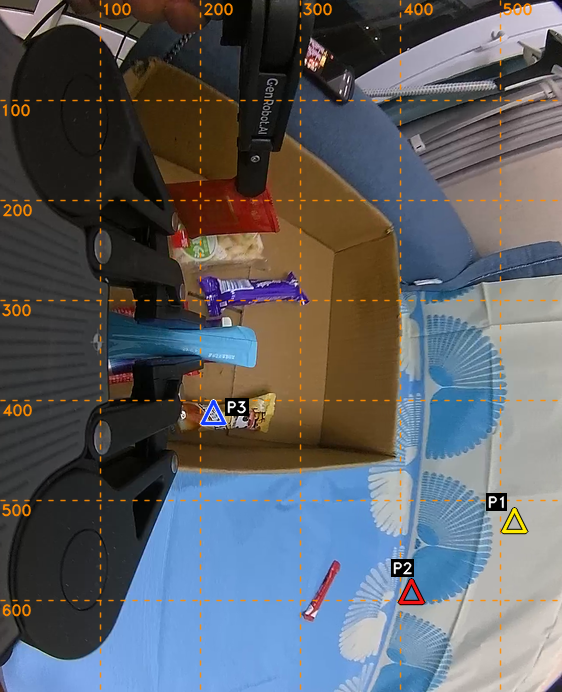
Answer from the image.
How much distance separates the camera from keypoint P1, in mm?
approx. 374 millimeters

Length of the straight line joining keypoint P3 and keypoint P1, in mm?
approx. 537 millimeters

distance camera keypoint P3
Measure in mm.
approx. 257 millimeters

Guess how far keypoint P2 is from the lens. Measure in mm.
approx. 435 millimeters

